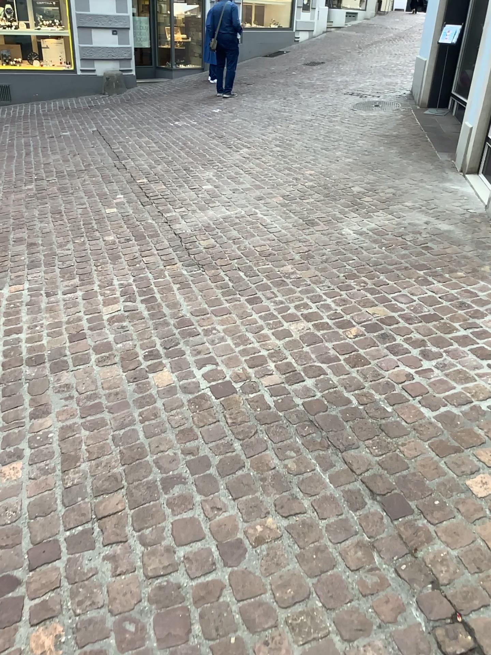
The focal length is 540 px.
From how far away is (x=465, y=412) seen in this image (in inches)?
82.7

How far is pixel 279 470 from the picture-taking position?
190 cm

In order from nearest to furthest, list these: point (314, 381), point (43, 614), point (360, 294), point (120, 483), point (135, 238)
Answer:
point (43, 614) → point (120, 483) → point (314, 381) → point (360, 294) → point (135, 238)

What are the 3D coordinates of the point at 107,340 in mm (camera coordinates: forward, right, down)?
(2771, -699, 101)

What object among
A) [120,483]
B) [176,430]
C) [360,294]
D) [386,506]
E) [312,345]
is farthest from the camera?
[360,294]

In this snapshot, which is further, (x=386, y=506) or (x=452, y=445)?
(x=452, y=445)

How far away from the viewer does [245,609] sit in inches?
58.2

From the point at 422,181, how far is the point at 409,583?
399 centimetres

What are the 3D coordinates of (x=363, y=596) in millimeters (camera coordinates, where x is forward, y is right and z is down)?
(1482, 323, 751)

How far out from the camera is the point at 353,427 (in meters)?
2.07

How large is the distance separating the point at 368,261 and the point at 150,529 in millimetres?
2224

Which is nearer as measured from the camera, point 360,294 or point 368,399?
point 368,399

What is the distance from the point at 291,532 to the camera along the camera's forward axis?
5.50ft

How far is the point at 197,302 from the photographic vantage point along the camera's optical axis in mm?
3037

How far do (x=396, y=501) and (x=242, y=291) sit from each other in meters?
1.62

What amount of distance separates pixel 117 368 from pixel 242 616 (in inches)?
53.5

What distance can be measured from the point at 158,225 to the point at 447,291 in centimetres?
222

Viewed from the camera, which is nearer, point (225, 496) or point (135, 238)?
point (225, 496)

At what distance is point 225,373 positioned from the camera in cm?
244

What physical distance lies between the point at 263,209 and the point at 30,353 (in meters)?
2.26

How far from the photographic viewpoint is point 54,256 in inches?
151

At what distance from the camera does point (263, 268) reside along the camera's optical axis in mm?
3350

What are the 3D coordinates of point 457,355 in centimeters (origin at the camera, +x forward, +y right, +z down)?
(244, 96, 16)
